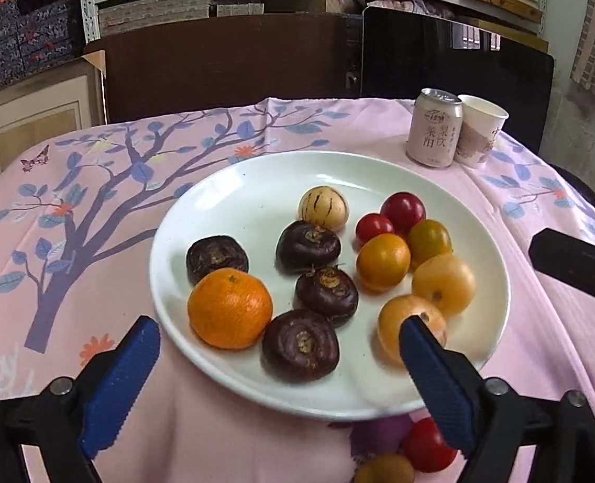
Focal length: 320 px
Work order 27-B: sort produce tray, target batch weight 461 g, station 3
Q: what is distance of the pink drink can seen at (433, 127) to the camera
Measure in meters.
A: 0.343 metres
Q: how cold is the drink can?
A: Can't tell its temperature from a photo.
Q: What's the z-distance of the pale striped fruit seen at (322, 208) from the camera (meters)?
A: 0.243 metres
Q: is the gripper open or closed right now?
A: Open
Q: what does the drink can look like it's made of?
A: Metal, likely aluminum
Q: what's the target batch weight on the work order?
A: 461 g
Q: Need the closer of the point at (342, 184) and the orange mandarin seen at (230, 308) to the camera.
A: The orange mandarin seen at (230, 308)
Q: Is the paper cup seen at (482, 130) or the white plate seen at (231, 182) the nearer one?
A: The white plate
